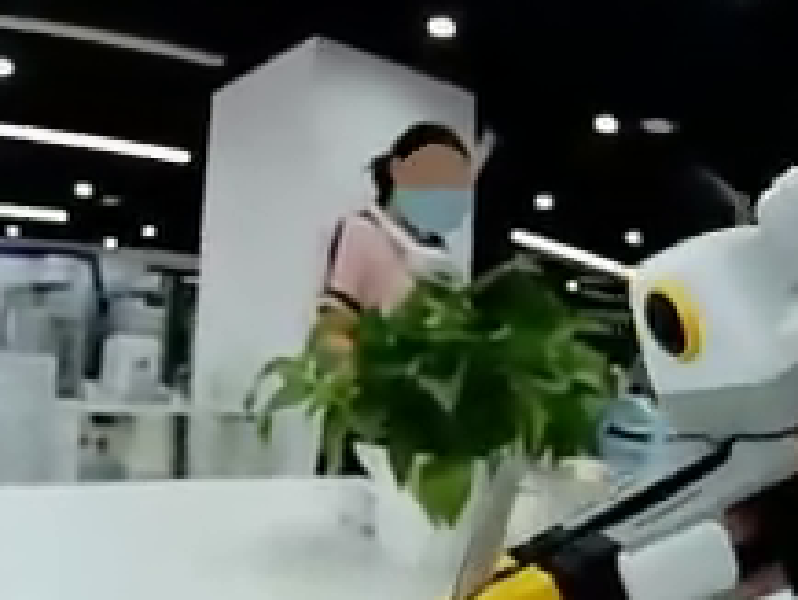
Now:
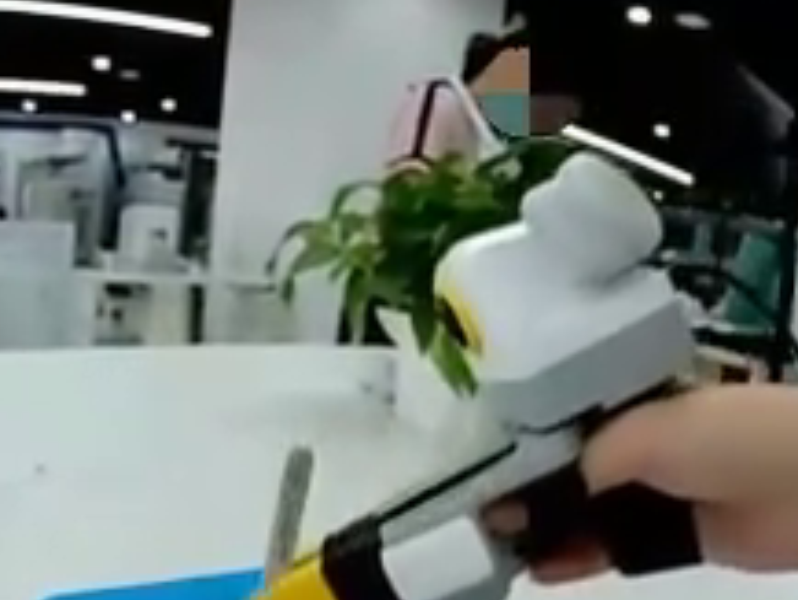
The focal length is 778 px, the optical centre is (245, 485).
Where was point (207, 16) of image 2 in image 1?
[186, 142]
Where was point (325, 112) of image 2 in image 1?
[302, 238]
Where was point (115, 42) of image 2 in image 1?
[97, 168]
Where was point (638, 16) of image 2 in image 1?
[604, 125]
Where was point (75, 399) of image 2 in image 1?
[58, 536]
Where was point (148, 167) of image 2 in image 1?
[130, 294]
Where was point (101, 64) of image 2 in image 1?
[82, 190]
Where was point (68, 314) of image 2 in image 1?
[52, 445]
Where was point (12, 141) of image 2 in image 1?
out of view
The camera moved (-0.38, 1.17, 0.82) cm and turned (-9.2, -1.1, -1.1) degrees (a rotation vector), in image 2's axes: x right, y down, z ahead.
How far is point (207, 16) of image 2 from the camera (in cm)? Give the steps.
Same point in image 1: (186, 142)
Lens distortion: too large to triangulate
Estimated depth: about 431.2 cm
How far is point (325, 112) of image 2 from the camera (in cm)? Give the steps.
Same point in image 1: (302, 238)
Lens distortion: too large to triangulate
Estimated depth: about 290.2 cm
